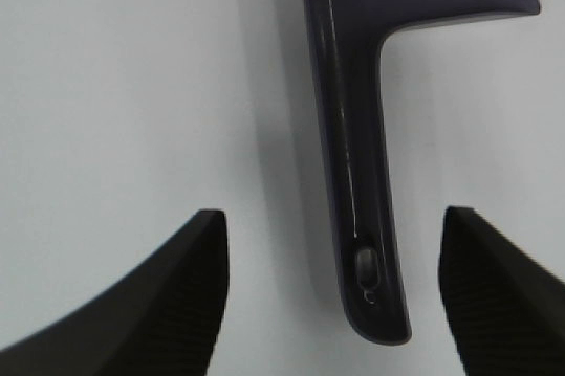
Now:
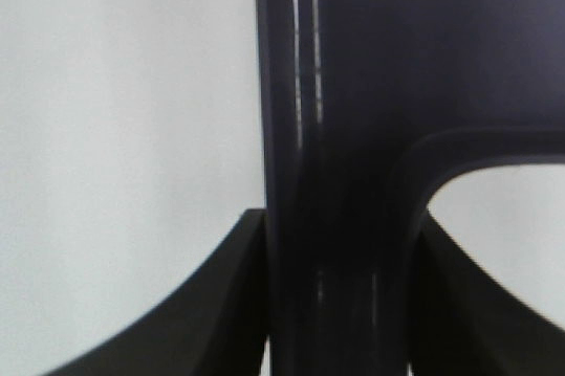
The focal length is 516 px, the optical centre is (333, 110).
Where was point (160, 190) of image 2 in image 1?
[186, 77]
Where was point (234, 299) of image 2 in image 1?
on the gripper
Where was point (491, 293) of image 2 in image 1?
on the gripper
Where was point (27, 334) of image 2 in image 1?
[90, 221]
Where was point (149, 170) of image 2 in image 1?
[173, 61]
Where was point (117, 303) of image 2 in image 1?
[166, 181]
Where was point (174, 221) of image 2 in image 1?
[203, 103]
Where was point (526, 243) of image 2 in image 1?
[514, 77]
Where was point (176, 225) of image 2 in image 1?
[206, 107]
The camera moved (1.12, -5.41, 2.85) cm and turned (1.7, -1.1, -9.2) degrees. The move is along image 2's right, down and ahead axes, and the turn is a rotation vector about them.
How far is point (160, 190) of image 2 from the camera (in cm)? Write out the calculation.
Match in image 1: (186, 77)
Lens distortion: small
Without the rotation = (186, 77) rotated by (-1.7, 1.1, 9.2) degrees = (203, 70)
Shift in y = 70 − 190 = -120 px
Pixels from centre = 70 − 110 = -40 px
Depth = (focal length × move down − pixels from centre × move ahead) / shift = (516 × (-5.41) − (-40) × 2.85) / (-120) = (-2791.56 − (-114)) / (-120) = -2677.56 / (-120) = 22.3 cm
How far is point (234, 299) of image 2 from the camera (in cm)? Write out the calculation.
Match in image 1: it moves with the camera, so can't triangulate
Estimated depth ≈ 8.3 cm
